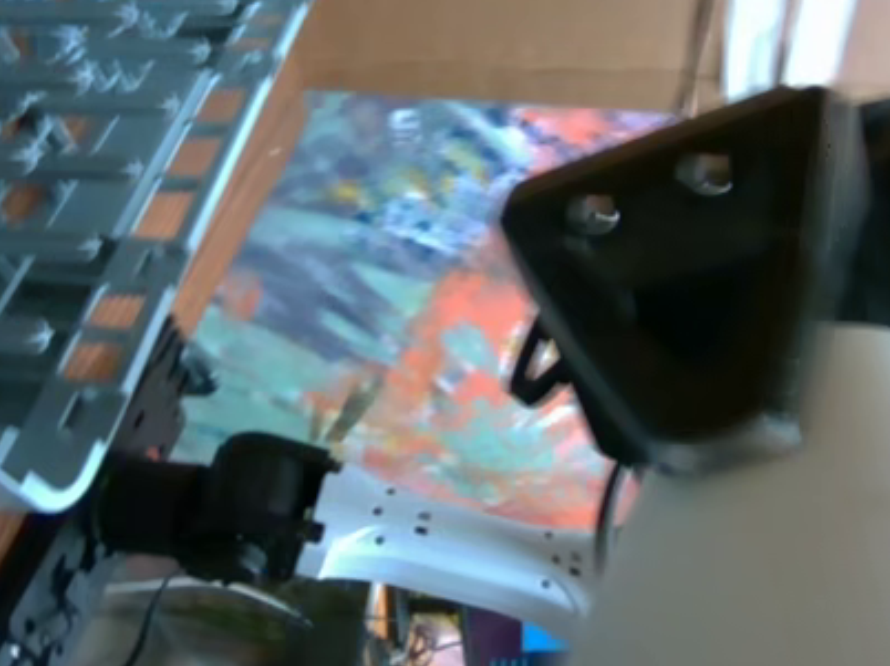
Do I correct left or right to get aligned with the grey dish rack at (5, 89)? -> Left.
Would the gripper still be short of the grey dish rack after advancing 17 centimeters in the direction it points? -> Yes.
From the hand camera, give the grey dish rack's vertical offset from the gripper centerline. -> 4 centimeters up.
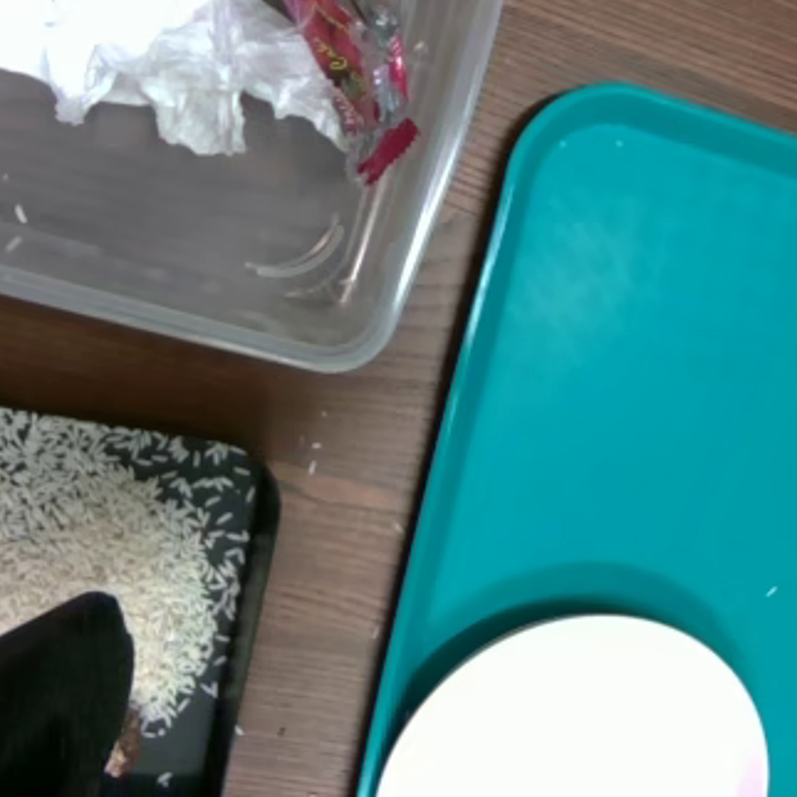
Do I correct left or right to get aligned with the teal plastic tray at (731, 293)? -> Right.
Would the gripper still be short of the teal plastic tray after advancing 70 centimeters in the direction it points? -> No.
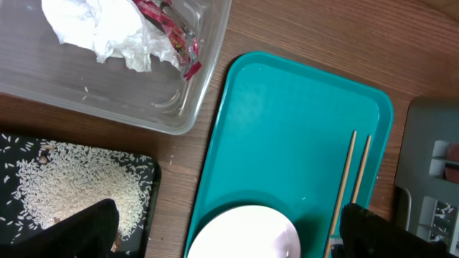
Do I correct left or right to get aligned with the teal plastic tray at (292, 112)? -> Right.
Would the gripper still be short of the teal plastic tray after advancing 58 centimeters in the direction it points? -> No.
